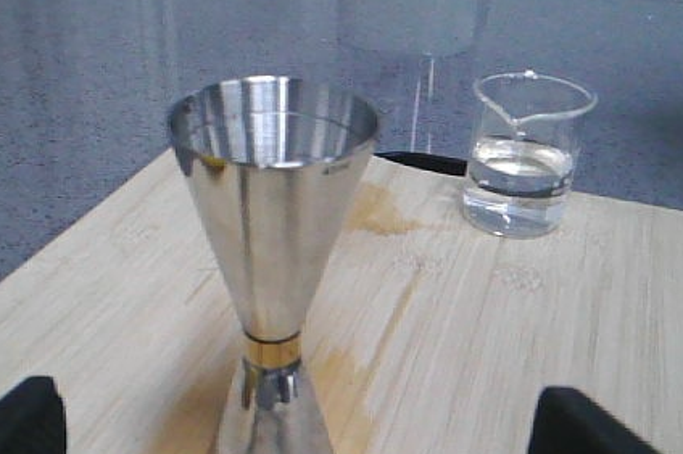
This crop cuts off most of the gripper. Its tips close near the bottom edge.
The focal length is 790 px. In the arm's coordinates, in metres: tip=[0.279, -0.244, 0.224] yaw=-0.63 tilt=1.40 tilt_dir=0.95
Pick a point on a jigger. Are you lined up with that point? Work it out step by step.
Jigger: pixel (273, 324)
Spot straight below the gripper: below the picture
Gap right in the picture ≈ -0.007 m
Gap up in the picture ≈ 0.065 m
Picture right, in the arm's axes = (cos(yaw), sin(yaw)) = (cos(-0.63), sin(-0.63)) = (0.808, -0.589)
Picture up, in the arm's axes = (-sin(yaw), cos(yaw)) = (0.589, 0.808)
Move = gap right * picture right + gap up * picture up = -0.007 * (0.808, -0.589) + 0.065 * (0.589, 0.808) = (0.033, 0.057) m
Target = tip + move = (0.279, -0.244) + (0.033, 0.057) = (0.312, -0.187) m
Distance to move = sqrt(0.033^2 + 0.057^2) = 0.066 m
Lined up (within 0.02 m)? 0.066 >= 0.02, so no
